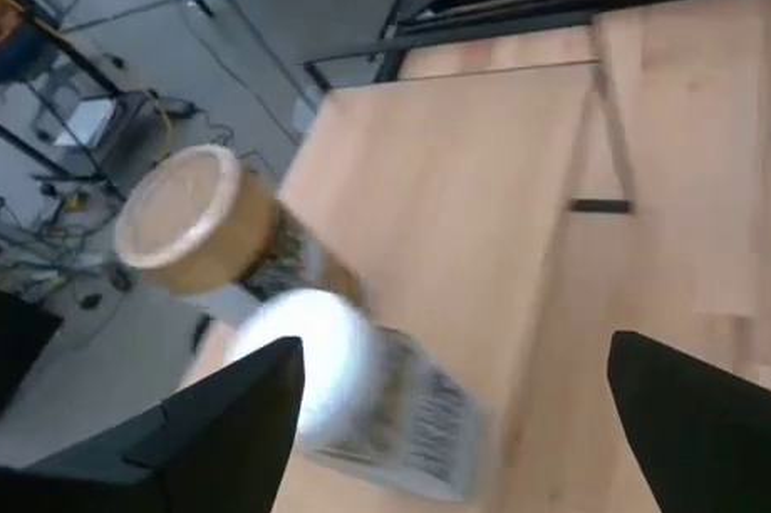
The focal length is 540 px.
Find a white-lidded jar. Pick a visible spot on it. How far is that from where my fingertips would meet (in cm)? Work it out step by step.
Where the fingertips would meet: pixel (465, 360), depth ≈ 11.0 cm
White-lidded jar: pixel (389, 418), depth ≈ 15.9 cm
Forward = object depth - fingertip depth = 15.9 - 11.0 = 4.9 cm
Right of the fingertips ≈ -1.8 cm
Down from the fingertips ≈ 2.6 cm
Distance = √(forward² + right² + down²) = √(4.9² + (-1.8)² + 2.6²) = 5.8 cm
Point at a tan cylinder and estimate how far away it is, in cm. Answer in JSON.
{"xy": [206, 235], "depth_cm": 19.4}
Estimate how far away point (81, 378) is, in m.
2.009
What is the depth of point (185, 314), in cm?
193.4
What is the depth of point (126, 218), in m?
0.220
